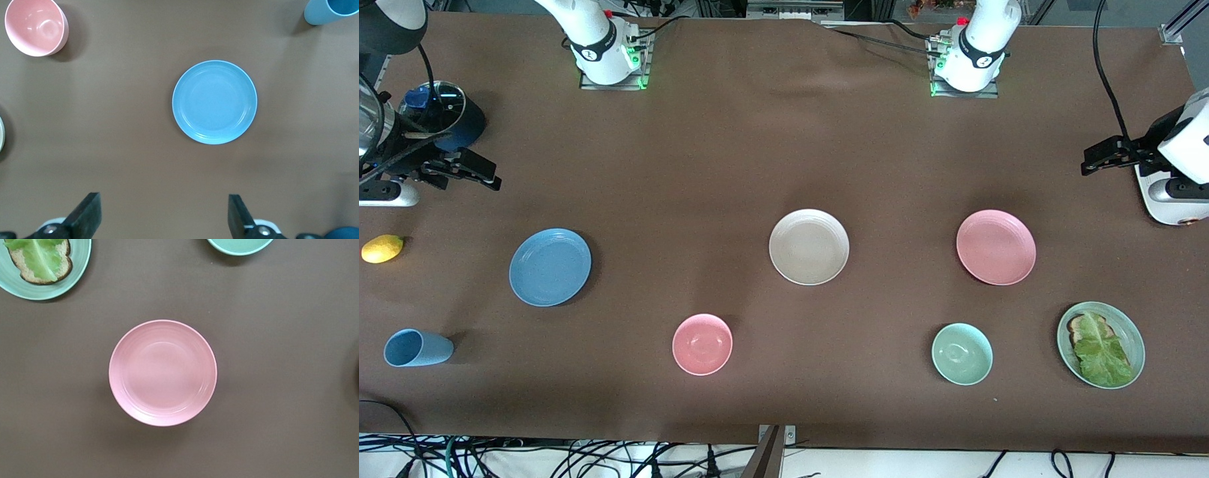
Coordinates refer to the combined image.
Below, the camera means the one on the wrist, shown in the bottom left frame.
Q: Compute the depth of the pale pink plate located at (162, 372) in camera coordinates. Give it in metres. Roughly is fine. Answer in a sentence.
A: In camera coordinates, the pale pink plate located at (162, 372) has a depth of 0.56 metres.
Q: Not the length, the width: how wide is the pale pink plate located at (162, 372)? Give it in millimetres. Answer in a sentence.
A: To fit around the pale pink plate located at (162, 372), the fingers should spread 197 millimetres.
